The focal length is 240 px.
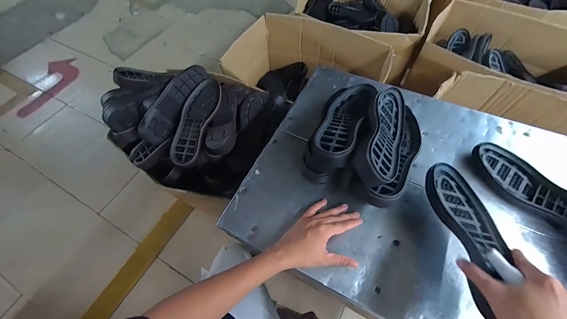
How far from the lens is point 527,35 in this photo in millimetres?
1050

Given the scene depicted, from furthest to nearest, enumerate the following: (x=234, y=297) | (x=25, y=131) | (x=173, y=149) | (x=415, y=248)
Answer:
(x=25, y=131)
(x=173, y=149)
(x=415, y=248)
(x=234, y=297)

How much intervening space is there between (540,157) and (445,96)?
21.62 inches

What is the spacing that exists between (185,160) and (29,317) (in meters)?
1.104

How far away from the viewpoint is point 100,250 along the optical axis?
3.969 feet

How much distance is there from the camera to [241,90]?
0.811 metres

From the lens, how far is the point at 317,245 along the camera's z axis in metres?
0.387

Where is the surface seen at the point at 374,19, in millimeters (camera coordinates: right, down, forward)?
(470, -724, 1248)

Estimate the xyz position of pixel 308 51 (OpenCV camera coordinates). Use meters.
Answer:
(0.123, -0.536, 1.198)

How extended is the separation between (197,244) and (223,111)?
2.427 ft

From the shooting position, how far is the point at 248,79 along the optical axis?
47.74 inches

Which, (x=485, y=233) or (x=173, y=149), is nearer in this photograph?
(x=485, y=233)

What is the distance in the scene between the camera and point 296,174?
494 mm

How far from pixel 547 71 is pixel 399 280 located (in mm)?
1339

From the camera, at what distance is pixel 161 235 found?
112.9 centimetres

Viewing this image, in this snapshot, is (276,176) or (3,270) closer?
(276,176)

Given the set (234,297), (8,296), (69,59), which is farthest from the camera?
(69,59)

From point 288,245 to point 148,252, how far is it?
97.0cm

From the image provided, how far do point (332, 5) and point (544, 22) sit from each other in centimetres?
90.5

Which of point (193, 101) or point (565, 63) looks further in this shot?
point (565, 63)

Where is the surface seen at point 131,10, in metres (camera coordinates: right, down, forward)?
(-1.288, -1.269, 2.055)

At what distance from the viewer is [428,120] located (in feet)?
1.840

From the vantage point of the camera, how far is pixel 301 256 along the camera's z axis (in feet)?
1.261
